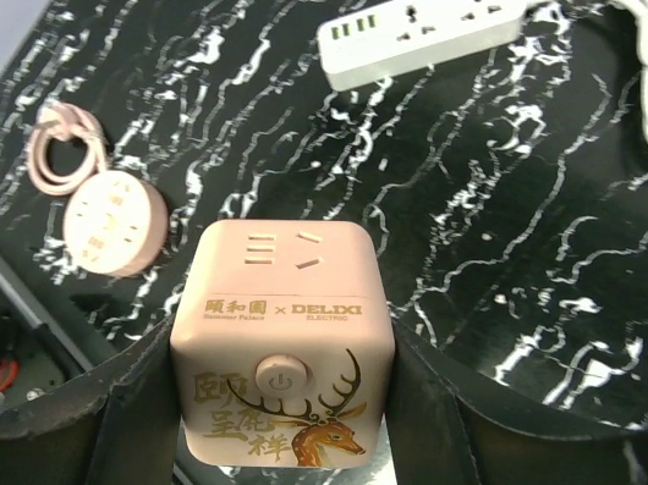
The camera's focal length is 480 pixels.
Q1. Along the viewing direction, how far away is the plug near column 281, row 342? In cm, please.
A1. 11.4 cm

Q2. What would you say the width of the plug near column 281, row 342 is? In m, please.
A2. 0.054 m

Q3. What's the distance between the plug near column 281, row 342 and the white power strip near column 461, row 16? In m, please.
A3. 0.358 m

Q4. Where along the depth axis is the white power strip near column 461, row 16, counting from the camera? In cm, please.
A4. 36.9 cm

